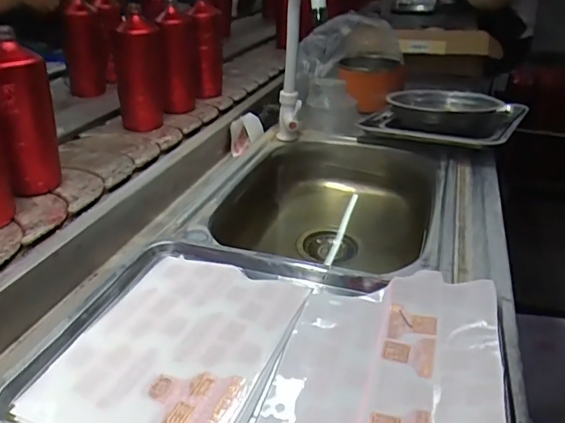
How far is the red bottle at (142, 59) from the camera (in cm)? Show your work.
Endpoints: (134, 3), (143, 132)
True span ≈ 23.0 cm
Apparent span = √((143 − 134)² + (132 − 3)²) = 129 px
Focal length ≈ 500 px
Distance from the camera = focal length × true span / apparent span = 500 × 23.0 / 129 = 89.1 cm
